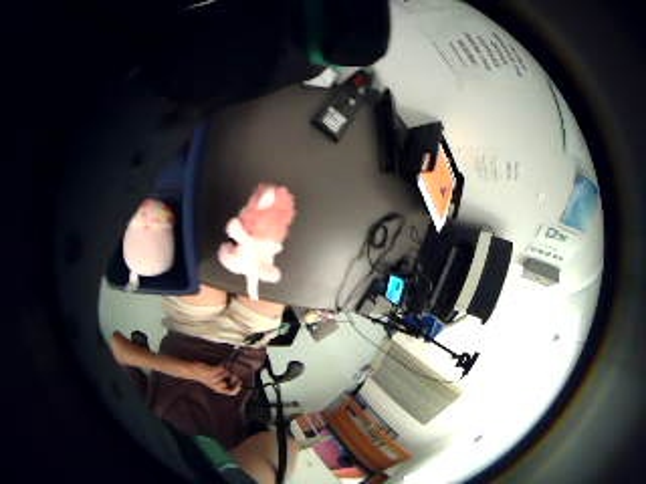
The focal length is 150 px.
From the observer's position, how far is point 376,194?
45.8cm

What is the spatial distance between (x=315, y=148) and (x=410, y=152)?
1.115ft

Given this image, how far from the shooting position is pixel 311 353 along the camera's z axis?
1.457 meters

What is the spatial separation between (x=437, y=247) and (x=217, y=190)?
1.133 metres

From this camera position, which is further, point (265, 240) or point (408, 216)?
point (408, 216)

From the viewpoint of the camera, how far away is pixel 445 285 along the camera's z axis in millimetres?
829

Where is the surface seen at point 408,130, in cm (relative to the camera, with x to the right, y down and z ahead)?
(31.9, -40.9, 48.2)

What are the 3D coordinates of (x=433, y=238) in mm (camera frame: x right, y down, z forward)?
(689, 38, 876)

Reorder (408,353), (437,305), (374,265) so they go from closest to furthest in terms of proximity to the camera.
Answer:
1. (374,265)
2. (437,305)
3. (408,353)

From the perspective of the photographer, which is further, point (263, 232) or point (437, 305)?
point (437, 305)

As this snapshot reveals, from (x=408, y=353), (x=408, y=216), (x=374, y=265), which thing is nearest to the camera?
(x=374, y=265)

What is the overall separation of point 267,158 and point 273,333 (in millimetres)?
581

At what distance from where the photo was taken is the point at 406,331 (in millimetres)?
740

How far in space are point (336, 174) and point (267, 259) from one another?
0.264m

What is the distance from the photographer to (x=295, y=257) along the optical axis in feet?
1.217

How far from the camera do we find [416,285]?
0.537 m

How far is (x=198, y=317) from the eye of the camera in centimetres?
34.1

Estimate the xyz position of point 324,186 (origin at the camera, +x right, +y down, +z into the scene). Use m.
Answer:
(-0.010, -0.116, 0.367)

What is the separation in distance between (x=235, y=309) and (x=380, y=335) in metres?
2.205

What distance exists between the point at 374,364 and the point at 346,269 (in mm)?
2611

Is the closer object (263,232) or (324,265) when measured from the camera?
(263,232)

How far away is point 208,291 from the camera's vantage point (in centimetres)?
37.5

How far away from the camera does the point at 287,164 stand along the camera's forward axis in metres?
0.314
